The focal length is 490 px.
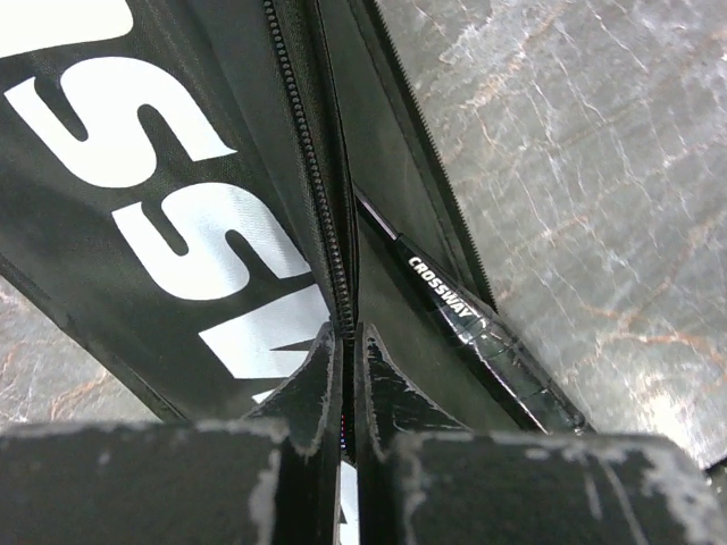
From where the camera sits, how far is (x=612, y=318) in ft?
0.777

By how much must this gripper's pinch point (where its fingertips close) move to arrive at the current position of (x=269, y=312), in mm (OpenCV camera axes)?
(-35, -2, 53)

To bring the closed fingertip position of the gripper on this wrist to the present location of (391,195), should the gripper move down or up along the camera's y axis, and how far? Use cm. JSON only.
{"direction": "up", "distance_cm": 5.1}

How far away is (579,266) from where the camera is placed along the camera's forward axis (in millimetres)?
229

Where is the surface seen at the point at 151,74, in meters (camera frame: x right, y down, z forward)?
(-0.079, -0.074, 0.181)

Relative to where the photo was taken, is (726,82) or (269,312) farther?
(726,82)

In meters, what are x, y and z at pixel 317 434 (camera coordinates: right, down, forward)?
(-0.007, 0.024, 0.071)

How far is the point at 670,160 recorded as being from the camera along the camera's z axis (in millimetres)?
231

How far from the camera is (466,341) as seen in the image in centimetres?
21.7

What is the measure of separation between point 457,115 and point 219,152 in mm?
99

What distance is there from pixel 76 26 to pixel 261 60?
0.066 metres

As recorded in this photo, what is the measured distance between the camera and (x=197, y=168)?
18.9 centimetres

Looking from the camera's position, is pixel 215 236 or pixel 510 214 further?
pixel 510 214

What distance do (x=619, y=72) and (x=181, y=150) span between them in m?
0.192

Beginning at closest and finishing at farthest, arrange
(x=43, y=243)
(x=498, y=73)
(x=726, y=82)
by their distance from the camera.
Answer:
1. (x=43, y=243)
2. (x=498, y=73)
3. (x=726, y=82)

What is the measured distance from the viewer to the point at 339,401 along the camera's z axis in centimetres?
9.0

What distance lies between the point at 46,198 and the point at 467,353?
0.180 m

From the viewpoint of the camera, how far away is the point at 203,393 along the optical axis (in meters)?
0.201

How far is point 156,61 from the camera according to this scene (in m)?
0.180

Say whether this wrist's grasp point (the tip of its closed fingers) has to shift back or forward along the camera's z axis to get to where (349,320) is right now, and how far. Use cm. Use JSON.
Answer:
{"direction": "back", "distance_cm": 2.0}

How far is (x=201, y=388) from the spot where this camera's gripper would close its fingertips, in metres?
0.086

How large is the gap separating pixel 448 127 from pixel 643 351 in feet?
0.486

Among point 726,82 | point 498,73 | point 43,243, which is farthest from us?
point 726,82

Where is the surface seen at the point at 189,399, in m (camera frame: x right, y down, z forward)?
(-0.072, 0.052, 0.201)

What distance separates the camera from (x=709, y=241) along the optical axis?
242mm

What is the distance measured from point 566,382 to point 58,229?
230 mm

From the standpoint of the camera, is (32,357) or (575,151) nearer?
(32,357)
